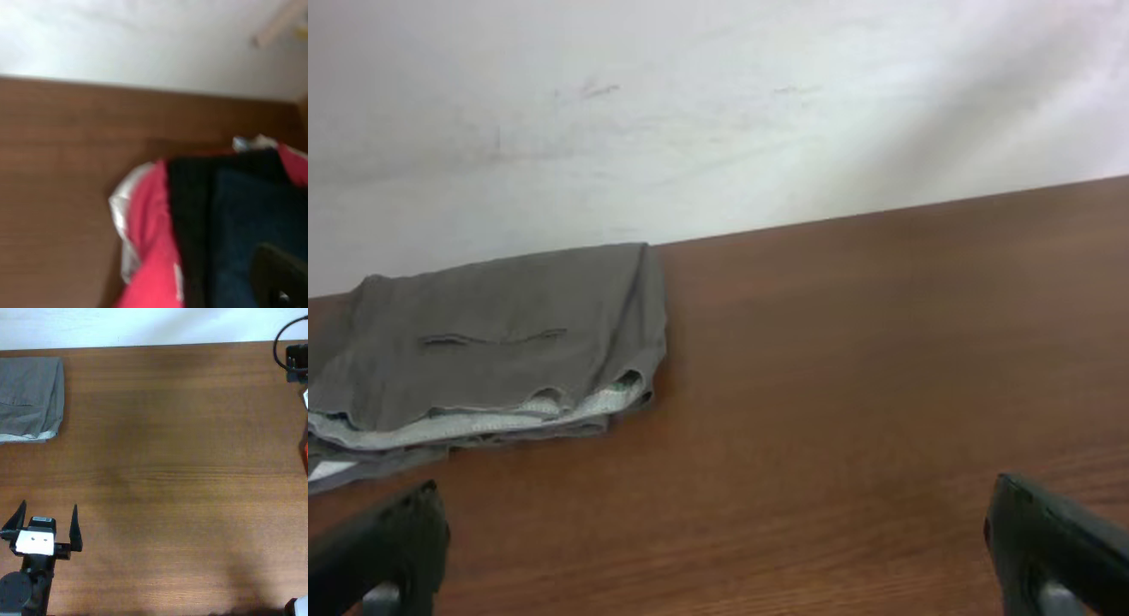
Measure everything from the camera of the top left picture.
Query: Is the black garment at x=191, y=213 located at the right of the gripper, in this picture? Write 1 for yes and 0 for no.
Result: 1
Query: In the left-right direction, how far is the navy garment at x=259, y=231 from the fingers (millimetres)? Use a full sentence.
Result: The lateral offset of the navy garment at x=259, y=231 from the gripper fingertips is 195 millimetres right.
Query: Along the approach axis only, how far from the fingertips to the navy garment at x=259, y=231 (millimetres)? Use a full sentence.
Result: The along-axis distance from the fingertips to the navy garment at x=259, y=231 works out to 238 millimetres.
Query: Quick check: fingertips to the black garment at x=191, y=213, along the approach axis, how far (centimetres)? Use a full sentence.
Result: Along the tool axis, the black garment at x=191, y=213 sits beyond the tool tip by 24.2 centimetres.
